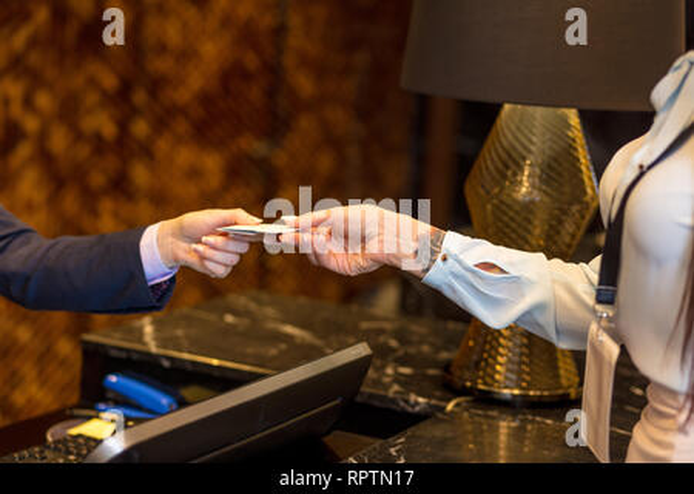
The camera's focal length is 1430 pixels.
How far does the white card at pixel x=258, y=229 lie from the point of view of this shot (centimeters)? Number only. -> 156.6
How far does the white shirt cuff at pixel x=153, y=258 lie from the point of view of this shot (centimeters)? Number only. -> 179.6
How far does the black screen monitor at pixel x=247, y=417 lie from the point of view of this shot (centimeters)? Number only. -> 154.1
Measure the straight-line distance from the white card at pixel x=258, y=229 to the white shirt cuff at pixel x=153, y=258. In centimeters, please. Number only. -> 27.5
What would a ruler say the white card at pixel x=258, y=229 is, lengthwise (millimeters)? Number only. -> 88
